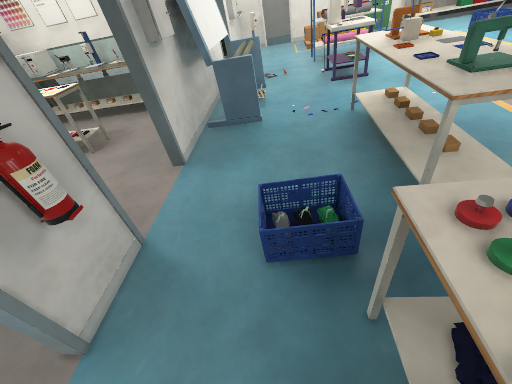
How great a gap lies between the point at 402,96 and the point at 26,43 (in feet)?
21.293

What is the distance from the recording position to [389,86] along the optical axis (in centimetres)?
361.2

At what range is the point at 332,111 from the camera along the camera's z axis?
3.263m

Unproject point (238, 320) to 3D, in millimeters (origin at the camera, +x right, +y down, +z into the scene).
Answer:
(-99, 725, 1352)

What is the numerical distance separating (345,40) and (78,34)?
5245mm

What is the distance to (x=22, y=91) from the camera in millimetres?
1145

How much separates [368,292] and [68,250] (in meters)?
1.680

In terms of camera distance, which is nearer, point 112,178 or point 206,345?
point 206,345

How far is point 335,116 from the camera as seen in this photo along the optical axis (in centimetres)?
313.1

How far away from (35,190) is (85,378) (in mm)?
1009

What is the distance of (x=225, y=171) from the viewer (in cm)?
255.1

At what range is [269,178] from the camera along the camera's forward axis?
232.9 cm

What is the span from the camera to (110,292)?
156.9 cm

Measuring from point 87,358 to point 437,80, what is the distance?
2496 mm

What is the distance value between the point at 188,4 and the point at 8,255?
9.413 ft

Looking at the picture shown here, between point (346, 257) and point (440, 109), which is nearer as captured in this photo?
point (346, 257)

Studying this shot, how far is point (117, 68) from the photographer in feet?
13.207

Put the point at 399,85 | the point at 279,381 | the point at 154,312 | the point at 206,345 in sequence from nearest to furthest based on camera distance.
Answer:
the point at 279,381 < the point at 206,345 < the point at 154,312 < the point at 399,85

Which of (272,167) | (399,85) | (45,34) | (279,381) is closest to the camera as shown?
(279,381)

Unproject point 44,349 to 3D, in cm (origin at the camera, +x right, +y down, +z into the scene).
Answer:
(-124.0, 92.3, 140.5)

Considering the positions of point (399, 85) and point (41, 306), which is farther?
point (399, 85)

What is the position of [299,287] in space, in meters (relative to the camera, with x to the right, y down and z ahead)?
(0.262, 0.575, 1.442)

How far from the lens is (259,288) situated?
1.479m
